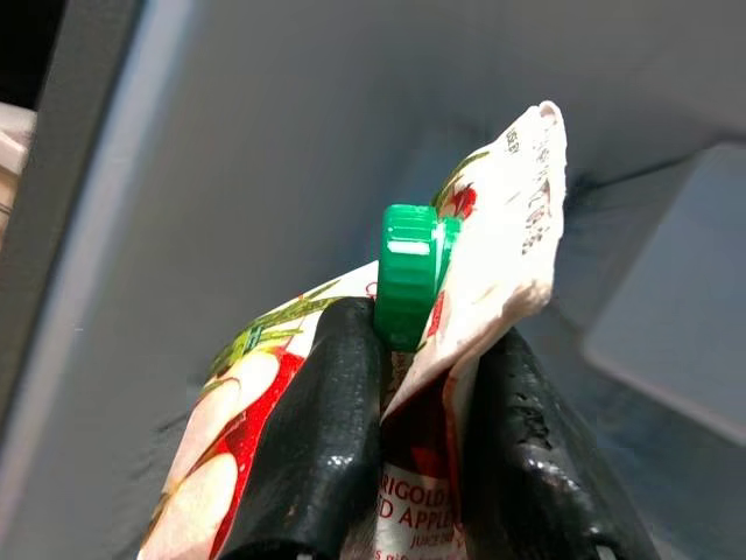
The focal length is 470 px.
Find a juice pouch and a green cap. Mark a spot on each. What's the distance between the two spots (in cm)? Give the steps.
Juice pouch: pixel (211, 481), depth ≈ 8.8 cm
Green cap: pixel (417, 242), depth ≈ 7.8 cm
Difference across the image ≈ 5.8 cm
Depth difference = 8.8 - 7.8 = 1.0 cm
Distance = √(difference across the image² + depth difference²) = √(5.8² + 1.0²) = 5.9 cm
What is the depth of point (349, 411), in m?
0.060
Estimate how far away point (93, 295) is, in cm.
14.2
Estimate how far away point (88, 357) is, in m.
0.151
